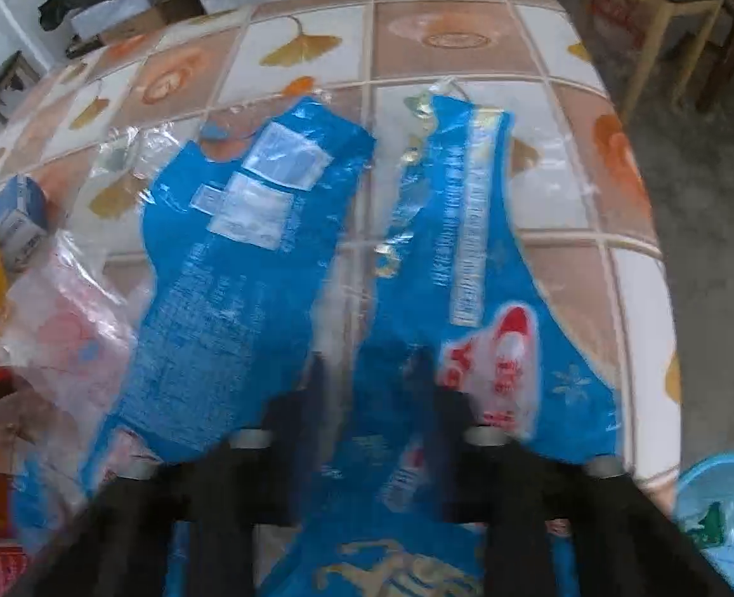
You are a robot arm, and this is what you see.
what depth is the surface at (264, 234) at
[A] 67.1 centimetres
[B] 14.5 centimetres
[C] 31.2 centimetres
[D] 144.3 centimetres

[B] 14.5 centimetres

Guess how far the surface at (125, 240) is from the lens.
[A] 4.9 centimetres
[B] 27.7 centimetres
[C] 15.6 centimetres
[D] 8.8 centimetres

[C] 15.6 centimetres

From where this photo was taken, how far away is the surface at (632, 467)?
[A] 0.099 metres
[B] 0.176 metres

[A] 0.099 metres

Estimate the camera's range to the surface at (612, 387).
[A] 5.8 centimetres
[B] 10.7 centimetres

[B] 10.7 centimetres

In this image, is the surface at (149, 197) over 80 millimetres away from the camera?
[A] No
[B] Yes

[B] Yes

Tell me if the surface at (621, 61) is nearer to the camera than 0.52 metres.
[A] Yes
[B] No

[B] No

